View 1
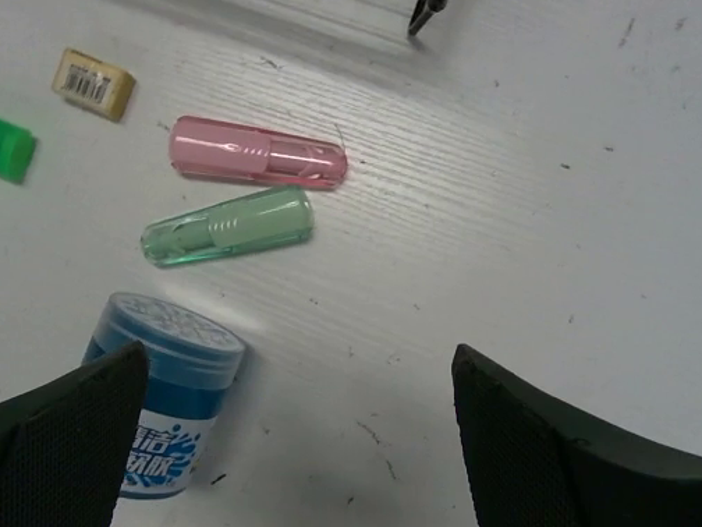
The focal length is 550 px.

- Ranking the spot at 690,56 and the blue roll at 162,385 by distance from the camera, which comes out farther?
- The spot at 690,56.
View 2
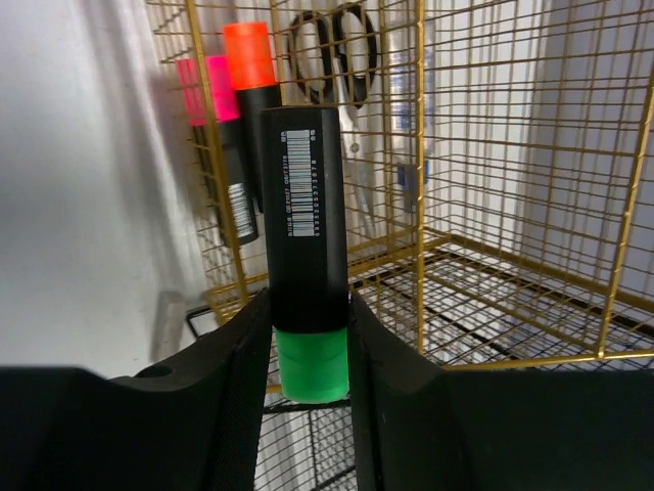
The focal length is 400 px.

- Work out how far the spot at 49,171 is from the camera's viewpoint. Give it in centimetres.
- 22.5 centimeters.
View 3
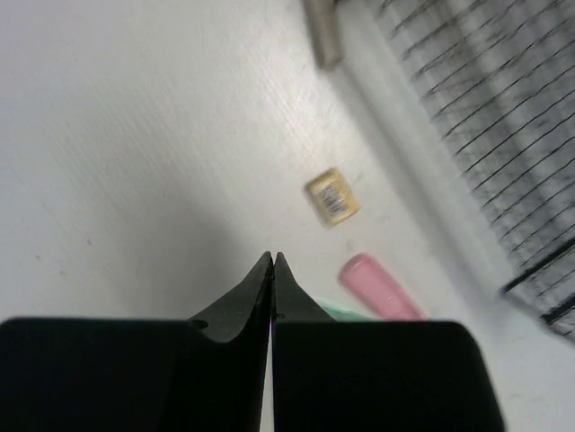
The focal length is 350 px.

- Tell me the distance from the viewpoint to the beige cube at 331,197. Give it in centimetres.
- 23.3 centimeters.
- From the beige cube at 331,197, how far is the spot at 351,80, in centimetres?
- 7.9 centimeters.
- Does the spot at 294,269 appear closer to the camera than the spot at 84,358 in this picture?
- No.
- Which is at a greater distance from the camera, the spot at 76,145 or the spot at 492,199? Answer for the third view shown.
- The spot at 492,199.
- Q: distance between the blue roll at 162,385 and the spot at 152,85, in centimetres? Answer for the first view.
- 15.1 centimeters.
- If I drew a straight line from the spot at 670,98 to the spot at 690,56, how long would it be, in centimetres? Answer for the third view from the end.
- 2.1 centimeters.
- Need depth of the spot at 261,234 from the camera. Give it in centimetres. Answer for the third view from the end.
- 25.8 centimeters.
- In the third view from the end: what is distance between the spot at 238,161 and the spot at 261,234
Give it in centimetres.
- 3.6 centimeters.
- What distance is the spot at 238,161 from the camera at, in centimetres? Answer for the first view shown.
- 25.8 centimeters.
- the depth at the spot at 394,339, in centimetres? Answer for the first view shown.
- 26.9 centimeters.
